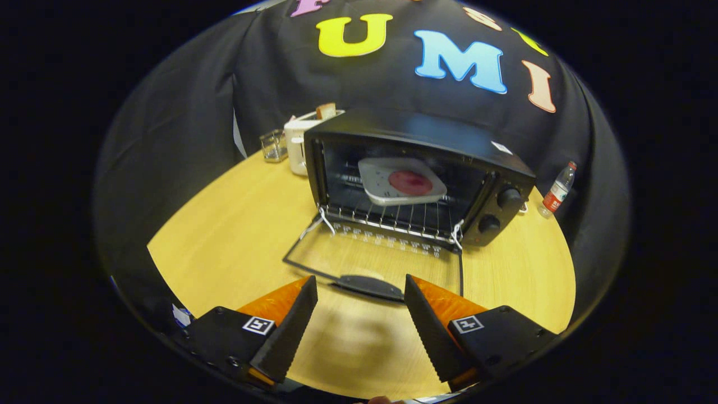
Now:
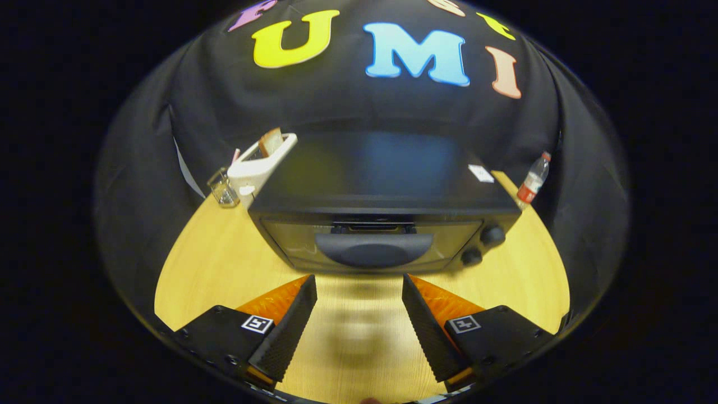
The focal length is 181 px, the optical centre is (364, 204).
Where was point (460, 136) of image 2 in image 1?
hidden
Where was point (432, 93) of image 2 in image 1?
[473, 97]
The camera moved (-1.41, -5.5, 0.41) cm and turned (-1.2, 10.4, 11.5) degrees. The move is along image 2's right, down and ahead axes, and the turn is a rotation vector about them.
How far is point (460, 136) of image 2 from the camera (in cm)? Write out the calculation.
In image 1: hidden, so can't triangulate
Estimated depth ≈ 58.2 cm
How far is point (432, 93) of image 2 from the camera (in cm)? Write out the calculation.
In image 1: (473, 97)
Lens distortion: too large to triangulate
Estimated depth ≈ 47.2 cm
